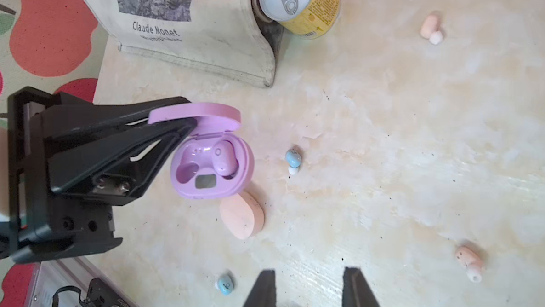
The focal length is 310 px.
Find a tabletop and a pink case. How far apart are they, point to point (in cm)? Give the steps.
Tabletop: pixel (531, 132), depth ≈ 26.3 cm
Pink case: pixel (242, 215), depth ≈ 36.8 cm
Gap across the image ≈ 28.6 cm
Depth gap = 36.8 - 26.3 = 10.5 cm
Total distance = √(gap across the image² + depth gap²) = √(28.6² + 10.5²) = 30.5 cm
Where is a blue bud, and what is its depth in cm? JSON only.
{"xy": [292, 159], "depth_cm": 35.8}
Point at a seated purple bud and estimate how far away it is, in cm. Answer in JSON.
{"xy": [226, 159], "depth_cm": 19.0}
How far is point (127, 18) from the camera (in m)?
0.46
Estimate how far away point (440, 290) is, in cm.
27.9
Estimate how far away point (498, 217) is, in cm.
26.5
